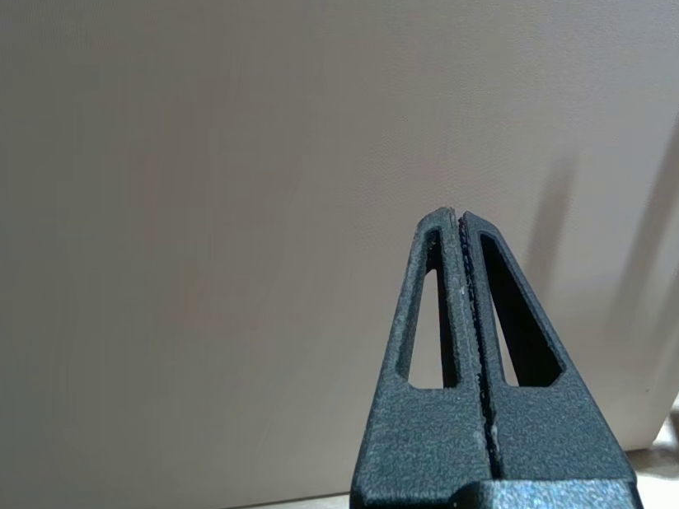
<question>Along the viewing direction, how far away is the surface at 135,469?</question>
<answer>Looks like 29.6 in.</answer>
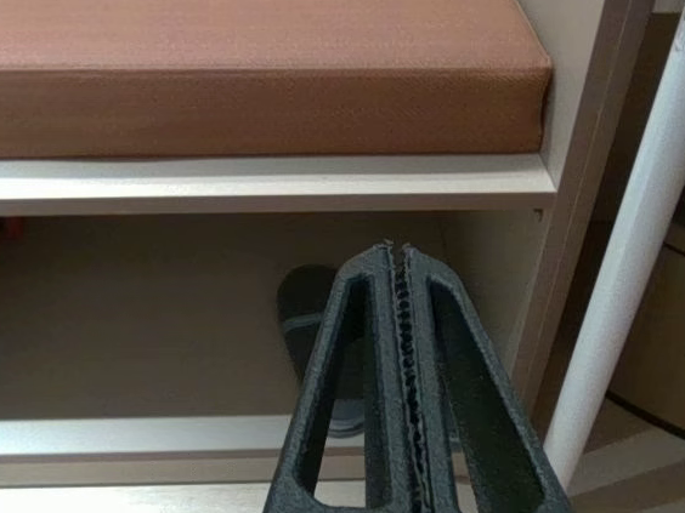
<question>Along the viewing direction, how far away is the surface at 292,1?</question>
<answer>Looks like 29.2 in.</answer>
